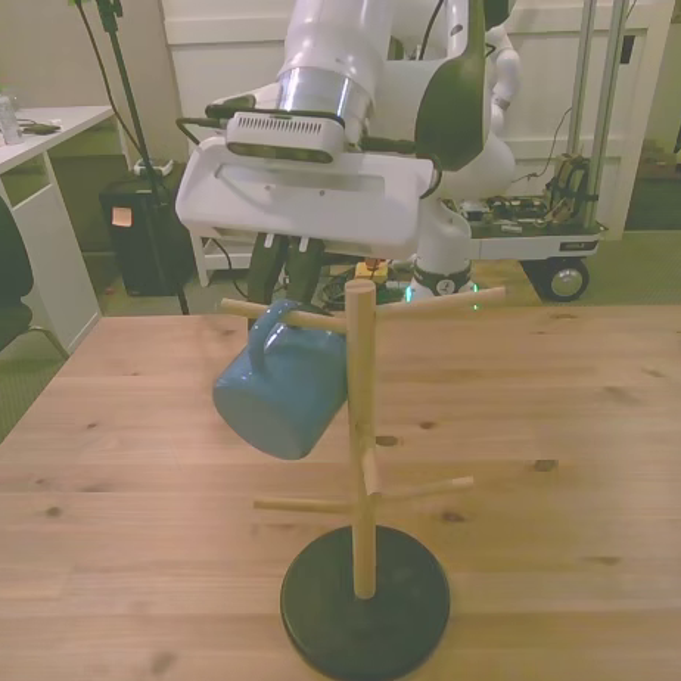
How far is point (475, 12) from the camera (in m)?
0.590
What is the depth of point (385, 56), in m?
0.486
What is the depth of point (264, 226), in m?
0.461
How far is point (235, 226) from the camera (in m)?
0.492
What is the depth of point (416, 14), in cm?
64.4
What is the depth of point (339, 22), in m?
0.456
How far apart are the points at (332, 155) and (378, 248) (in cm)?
8.3
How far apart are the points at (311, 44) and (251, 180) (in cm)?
11.7
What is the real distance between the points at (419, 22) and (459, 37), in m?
0.102
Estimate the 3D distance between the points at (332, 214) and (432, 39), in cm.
34.2
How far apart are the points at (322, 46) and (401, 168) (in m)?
0.119
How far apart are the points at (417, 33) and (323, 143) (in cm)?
30.6
